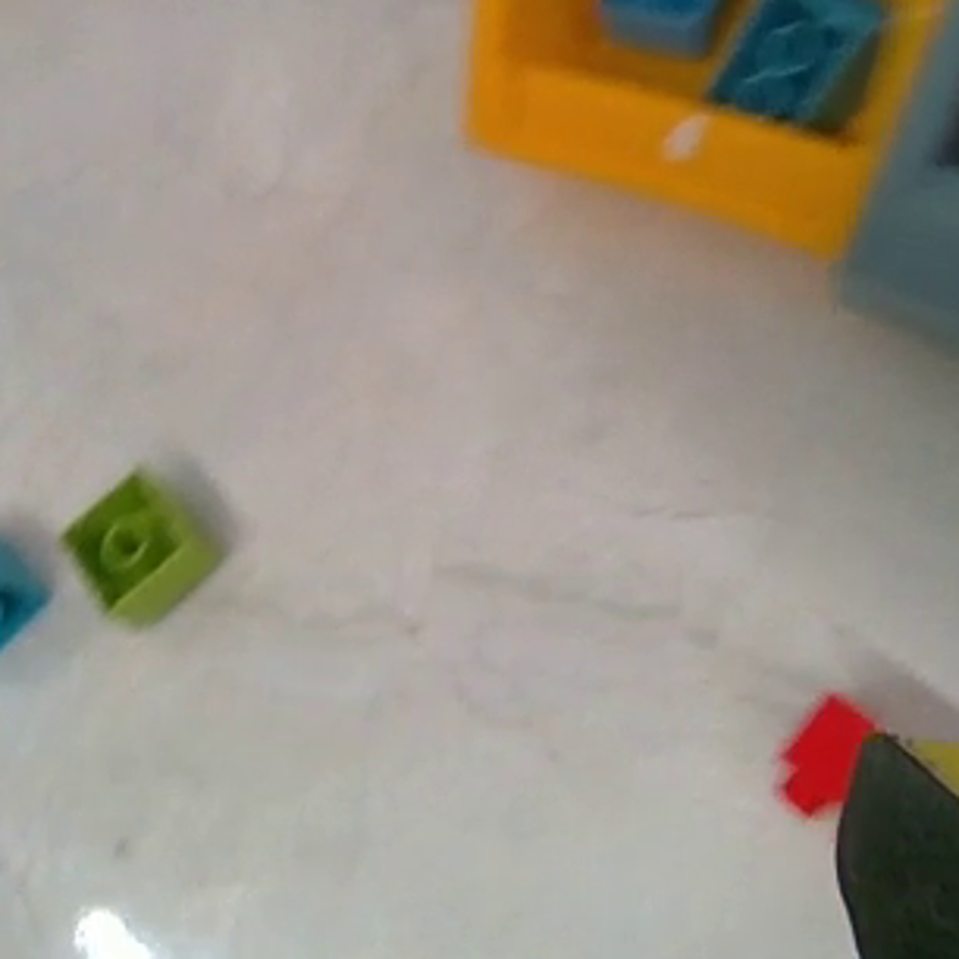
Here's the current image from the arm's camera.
Q: Find the true width of the lime green lego at x=139, y=543.
A: 33 millimeters
Q: What's the range from the camera to the lime green lego at x=139, y=543?
A: 353 millimeters
